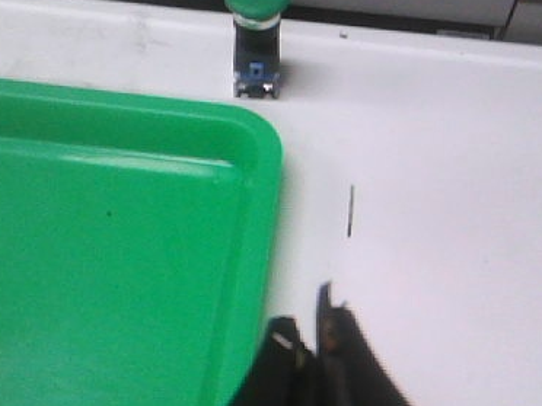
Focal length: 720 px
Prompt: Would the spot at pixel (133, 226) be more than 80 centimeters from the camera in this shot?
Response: No

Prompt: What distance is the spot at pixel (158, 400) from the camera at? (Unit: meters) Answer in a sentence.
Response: From where the picture was taken, the spot at pixel (158, 400) is about 0.351 meters away.

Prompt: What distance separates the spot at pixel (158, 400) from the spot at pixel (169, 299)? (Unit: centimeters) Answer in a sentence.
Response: The distance separating the spot at pixel (158, 400) and the spot at pixel (169, 299) is roughly 5.4 centimeters.

